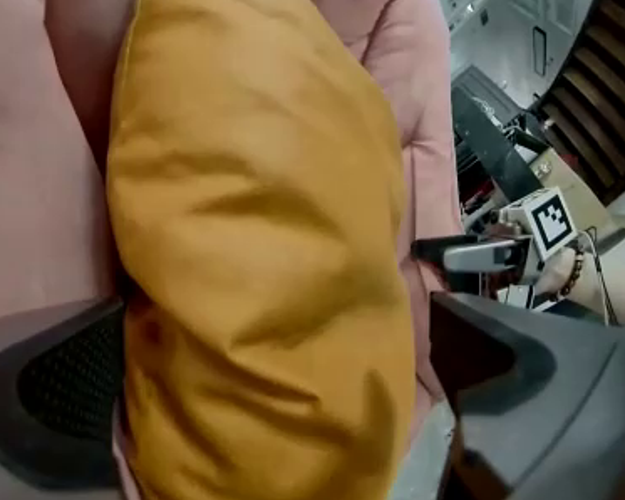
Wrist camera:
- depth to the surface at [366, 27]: 300 mm
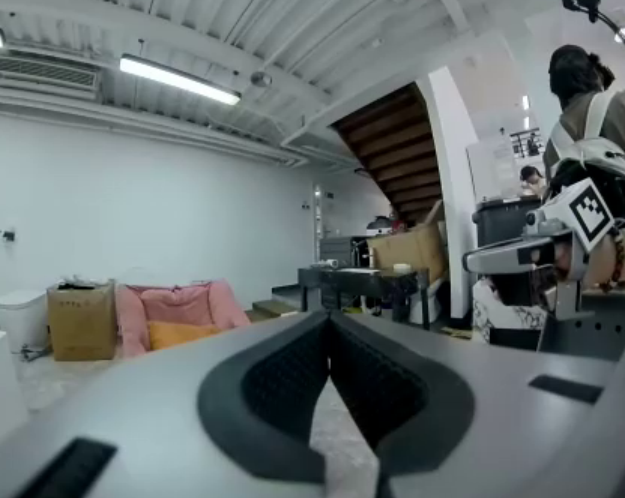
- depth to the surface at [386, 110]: 2298 mm
